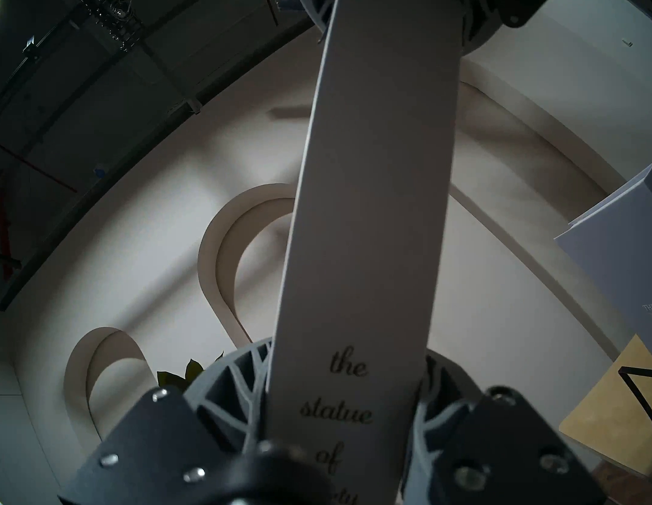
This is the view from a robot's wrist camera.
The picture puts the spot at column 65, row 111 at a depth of 2.7 meters.
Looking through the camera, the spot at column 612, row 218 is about 0.2 meters away.
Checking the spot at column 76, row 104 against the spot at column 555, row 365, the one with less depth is the spot at column 555, row 365.
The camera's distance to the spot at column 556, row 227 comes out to 1.4 meters.
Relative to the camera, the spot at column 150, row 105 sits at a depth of 3.3 meters.
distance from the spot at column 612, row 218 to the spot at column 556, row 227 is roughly 1.6 meters
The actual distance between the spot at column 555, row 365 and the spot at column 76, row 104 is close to 4.5 meters.
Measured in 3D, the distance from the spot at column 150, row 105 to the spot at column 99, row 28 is 1.1 meters.
